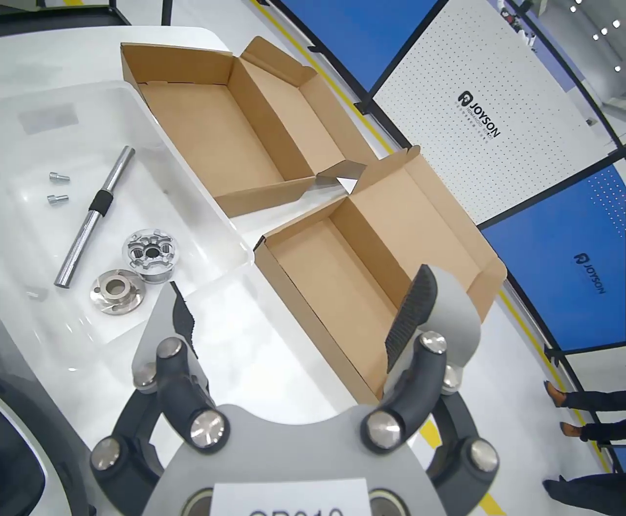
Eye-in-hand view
Tell me if the point at (176, 329) is farther away than the point at (226, 54). Return a boolean.
False
Work out which of the point at (312, 373) and the point at (247, 36) is closer to the camera.
That would be the point at (312, 373).
Need to know the nearer one: the point at (538, 181) or the point at (250, 146).
The closer one is the point at (250, 146).
